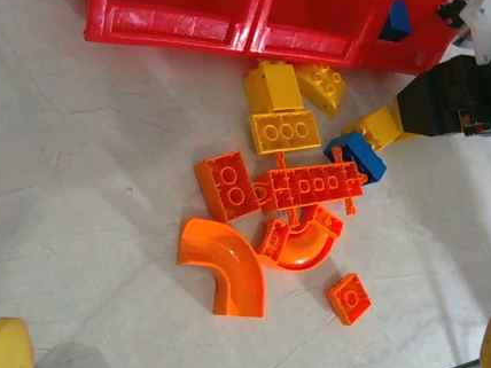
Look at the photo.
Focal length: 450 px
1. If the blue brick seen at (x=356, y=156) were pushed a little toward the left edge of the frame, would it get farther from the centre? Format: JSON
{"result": "no"}
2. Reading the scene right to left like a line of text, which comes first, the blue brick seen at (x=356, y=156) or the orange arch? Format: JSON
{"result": "the blue brick"}
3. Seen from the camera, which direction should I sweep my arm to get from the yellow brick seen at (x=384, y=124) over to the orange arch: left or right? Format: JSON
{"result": "left"}
